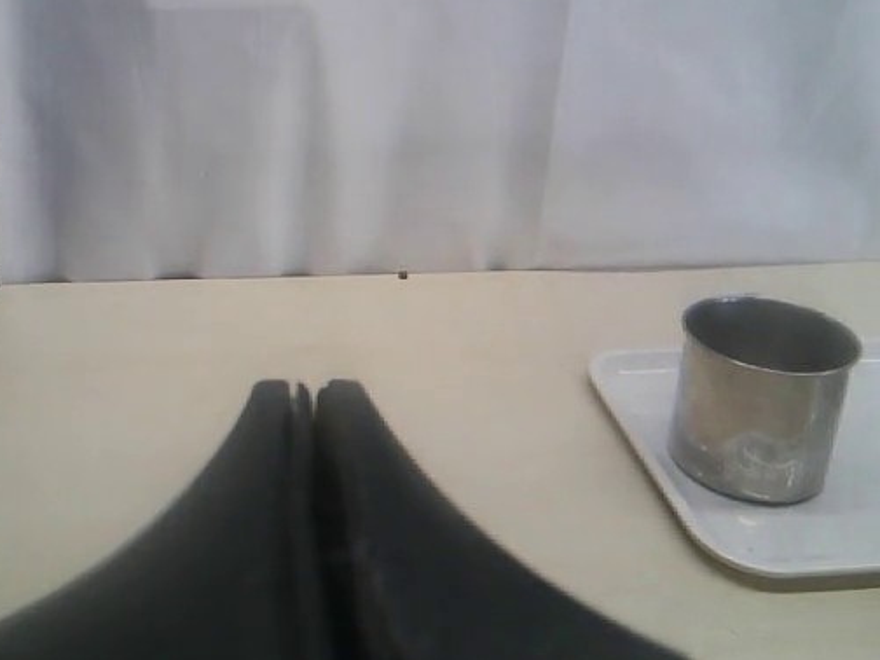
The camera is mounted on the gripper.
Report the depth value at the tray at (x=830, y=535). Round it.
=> ~41 cm
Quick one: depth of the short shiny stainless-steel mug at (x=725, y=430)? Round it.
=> ~42 cm
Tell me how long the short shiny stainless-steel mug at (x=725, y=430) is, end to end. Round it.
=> ~10 cm
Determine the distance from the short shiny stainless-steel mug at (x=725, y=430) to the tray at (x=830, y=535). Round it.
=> ~7 cm
